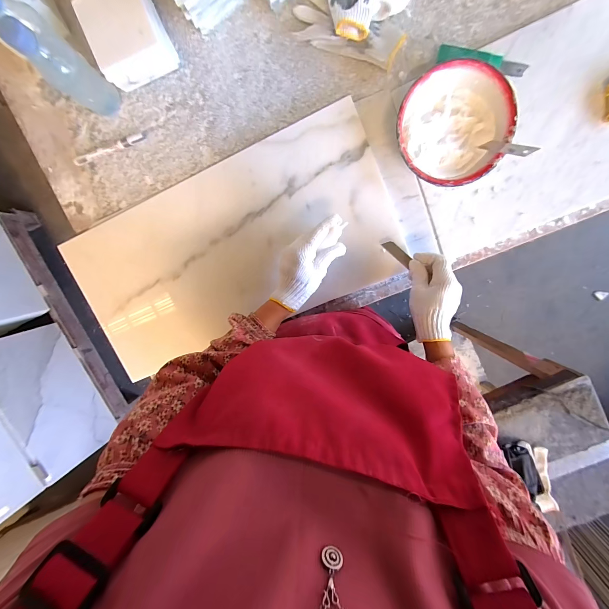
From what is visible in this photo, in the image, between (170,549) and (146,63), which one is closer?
(170,549)

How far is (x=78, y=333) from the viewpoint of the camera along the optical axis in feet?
4.249

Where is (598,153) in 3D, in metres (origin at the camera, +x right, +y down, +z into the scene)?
(0.496, -0.256, 0.442)

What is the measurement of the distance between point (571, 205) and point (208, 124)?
0.664 meters

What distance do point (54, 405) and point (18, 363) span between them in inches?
8.99

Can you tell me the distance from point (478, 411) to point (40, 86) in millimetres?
919

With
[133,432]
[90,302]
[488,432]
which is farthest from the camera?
[90,302]

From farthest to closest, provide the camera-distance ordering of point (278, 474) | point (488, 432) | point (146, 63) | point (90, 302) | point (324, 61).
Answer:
point (90, 302) > point (324, 61) > point (146, 63) > point (488, 432) > point (278, 474)

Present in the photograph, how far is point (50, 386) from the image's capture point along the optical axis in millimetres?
1161

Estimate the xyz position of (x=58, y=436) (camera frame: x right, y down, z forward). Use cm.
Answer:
(-108.4, 58.3, 115.4)

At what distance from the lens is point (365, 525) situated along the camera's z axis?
160 mm

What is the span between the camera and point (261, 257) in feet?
1.594

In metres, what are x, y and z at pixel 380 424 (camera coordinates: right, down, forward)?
(0.060, 0.094, 0.205)

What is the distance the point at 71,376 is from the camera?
122.9 centimetres

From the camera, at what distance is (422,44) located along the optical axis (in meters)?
0.439

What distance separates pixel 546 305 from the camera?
1.331 m

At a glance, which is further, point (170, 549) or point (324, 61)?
point (324, 61)

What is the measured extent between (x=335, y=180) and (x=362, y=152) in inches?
2.44

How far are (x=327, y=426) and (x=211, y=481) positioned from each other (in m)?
0.086

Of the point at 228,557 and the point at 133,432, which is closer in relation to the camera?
the point at 228,557

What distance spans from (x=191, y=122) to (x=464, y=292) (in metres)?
1.444

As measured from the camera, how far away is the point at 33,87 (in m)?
0.481

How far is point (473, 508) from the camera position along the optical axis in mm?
162
